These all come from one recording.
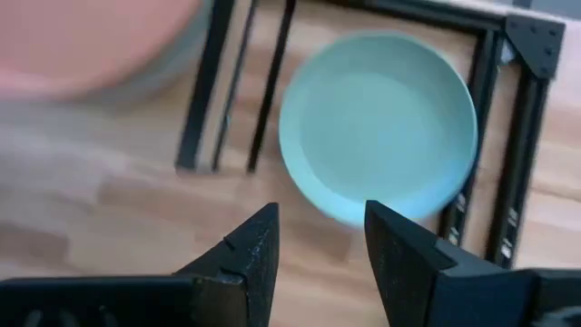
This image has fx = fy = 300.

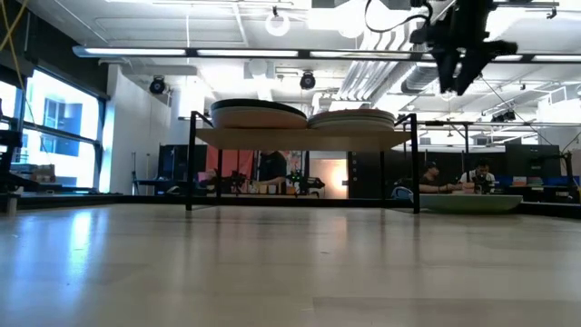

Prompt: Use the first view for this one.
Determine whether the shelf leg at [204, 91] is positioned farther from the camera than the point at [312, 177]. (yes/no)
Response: No

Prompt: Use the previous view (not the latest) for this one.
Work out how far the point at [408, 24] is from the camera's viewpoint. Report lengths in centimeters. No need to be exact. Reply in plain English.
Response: The depth is 33 cm.

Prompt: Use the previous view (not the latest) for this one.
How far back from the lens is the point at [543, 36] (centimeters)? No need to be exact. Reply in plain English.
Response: Its depth is about 31 cm.

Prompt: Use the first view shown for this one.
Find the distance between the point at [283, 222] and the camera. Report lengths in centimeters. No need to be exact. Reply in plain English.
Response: 33 cm, roughly.

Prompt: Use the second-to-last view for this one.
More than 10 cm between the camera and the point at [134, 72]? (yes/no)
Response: Yes

